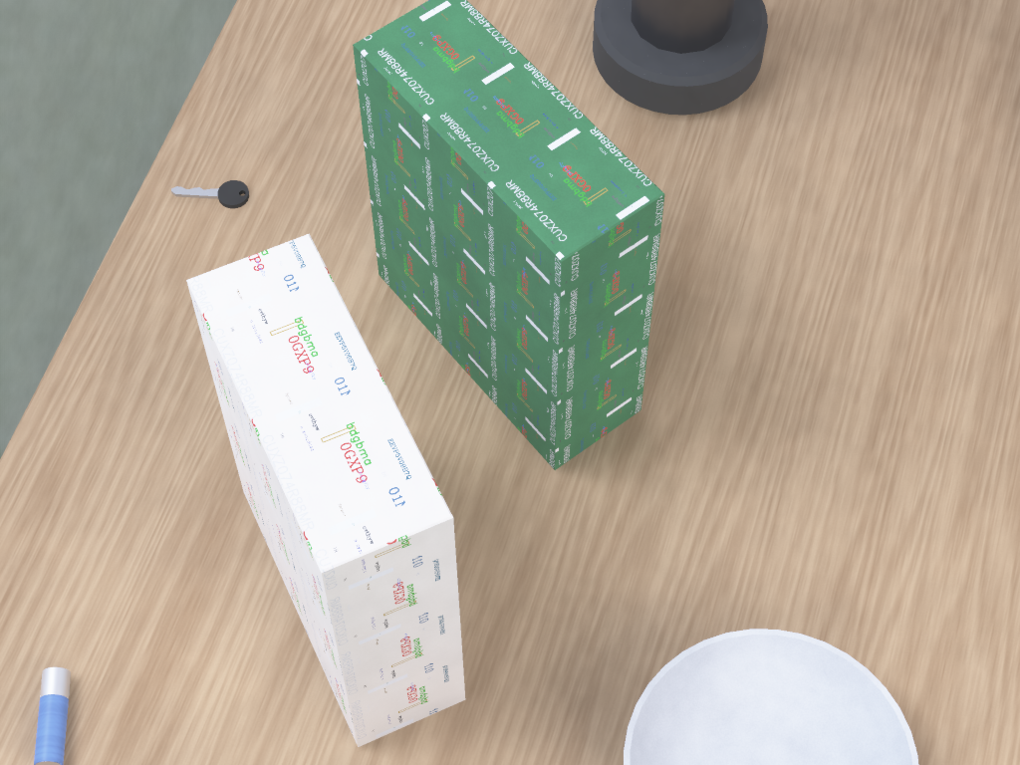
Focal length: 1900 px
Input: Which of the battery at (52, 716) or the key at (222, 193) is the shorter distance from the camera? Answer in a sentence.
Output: It looks like the battery is nearer.
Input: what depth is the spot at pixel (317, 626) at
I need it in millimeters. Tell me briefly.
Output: Approximately 907 millimeters.
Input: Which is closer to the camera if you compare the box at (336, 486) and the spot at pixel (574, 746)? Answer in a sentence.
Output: Pretty sure it's the box at (336, 486).
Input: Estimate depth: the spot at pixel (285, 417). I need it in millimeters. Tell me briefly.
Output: Looks like 818 millimeters.
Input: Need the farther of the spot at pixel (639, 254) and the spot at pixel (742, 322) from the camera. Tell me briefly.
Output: Looks like the spot at pixel (742, 322).
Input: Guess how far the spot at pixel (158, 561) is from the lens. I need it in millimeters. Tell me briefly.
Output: About 1013 millimeters from the camera.
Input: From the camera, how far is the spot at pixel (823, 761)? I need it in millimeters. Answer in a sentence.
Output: It's roughly 950 millimeters from the lens.
